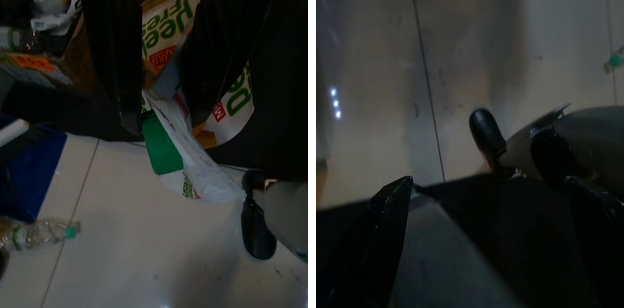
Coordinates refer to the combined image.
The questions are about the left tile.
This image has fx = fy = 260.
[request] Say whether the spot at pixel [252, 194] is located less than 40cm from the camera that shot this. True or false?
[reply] false
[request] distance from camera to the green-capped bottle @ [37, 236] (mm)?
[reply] Depth: 617mm.
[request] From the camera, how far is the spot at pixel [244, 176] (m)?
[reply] 0.609m.
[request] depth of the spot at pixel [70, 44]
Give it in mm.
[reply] It's roughly 562mm from the lens.
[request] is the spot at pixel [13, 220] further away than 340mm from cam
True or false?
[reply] true
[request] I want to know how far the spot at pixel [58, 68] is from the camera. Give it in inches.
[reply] The depth is 23.5in.
